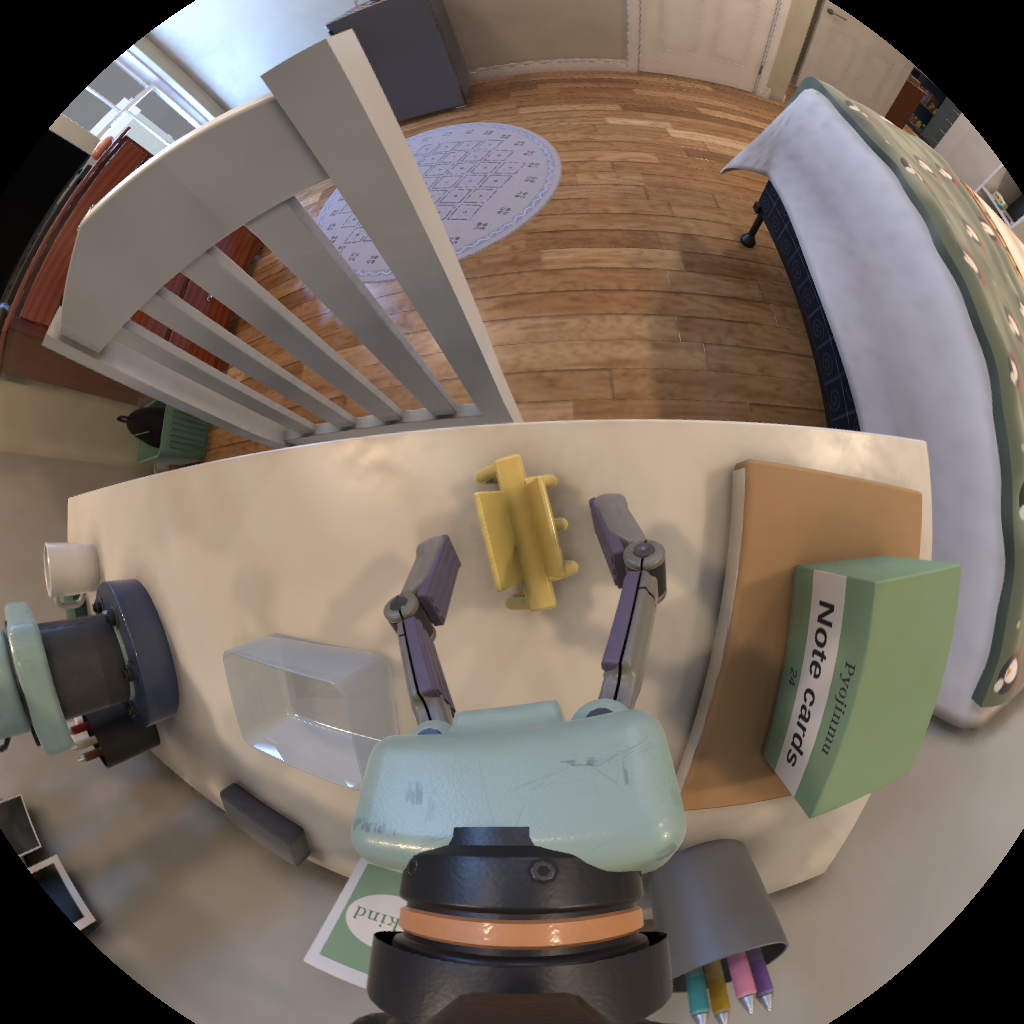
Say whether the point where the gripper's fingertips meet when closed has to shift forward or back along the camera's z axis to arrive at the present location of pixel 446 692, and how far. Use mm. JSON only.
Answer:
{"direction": "back", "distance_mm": 43}

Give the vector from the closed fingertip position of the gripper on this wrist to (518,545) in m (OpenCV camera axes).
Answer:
(-0.001, 0.000, 0.023)

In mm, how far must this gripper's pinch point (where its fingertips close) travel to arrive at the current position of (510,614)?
64

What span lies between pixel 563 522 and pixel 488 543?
3.8 cm

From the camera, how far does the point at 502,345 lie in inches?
39.36

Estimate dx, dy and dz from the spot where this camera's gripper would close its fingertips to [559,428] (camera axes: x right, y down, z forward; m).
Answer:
(0.020, -0.056, 0.049)

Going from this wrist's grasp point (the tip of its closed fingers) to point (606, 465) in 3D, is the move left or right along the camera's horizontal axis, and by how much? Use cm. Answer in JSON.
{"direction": "right", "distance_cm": 4.3}

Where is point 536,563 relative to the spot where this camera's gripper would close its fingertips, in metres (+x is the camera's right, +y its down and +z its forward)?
(0.007, 0.008, 0.021)

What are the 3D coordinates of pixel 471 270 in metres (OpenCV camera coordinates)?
(-0.136, -0.808, 1.024)

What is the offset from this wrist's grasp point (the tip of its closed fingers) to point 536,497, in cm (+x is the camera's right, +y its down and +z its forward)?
(0.6, -2.0, 1.2)

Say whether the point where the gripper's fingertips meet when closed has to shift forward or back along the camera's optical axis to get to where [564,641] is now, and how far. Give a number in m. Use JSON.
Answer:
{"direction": "forward", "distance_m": 0.046}

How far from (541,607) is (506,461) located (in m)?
0.064

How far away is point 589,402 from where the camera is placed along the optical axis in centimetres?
95.4

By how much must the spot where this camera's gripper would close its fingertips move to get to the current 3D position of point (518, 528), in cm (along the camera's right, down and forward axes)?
(-0.1, -0.7, 2.3)

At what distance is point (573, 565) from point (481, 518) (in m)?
0.047

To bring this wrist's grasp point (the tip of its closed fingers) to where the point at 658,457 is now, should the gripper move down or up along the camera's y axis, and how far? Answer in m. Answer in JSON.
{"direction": "up", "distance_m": 0.041}

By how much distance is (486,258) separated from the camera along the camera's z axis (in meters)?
1.017

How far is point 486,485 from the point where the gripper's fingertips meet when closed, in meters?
0.063

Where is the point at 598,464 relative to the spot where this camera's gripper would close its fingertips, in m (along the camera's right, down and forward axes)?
(0.039, -0.037, 0.046)

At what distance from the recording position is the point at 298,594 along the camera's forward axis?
20.2 centimetres
